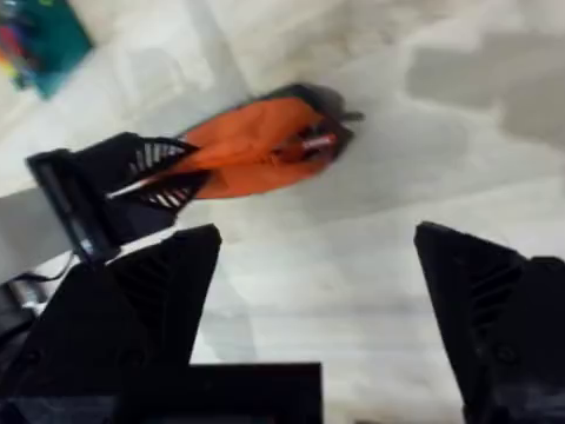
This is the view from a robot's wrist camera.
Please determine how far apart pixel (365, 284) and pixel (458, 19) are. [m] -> I'd say 0.269 m.
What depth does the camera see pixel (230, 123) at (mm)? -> About 380 mm.
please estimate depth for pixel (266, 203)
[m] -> Its depth is about 0.487 m.
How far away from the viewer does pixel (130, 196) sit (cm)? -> 37.7 cm.
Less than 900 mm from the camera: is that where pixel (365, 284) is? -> Yes.
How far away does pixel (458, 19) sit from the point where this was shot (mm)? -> About 303 mm from the camera.
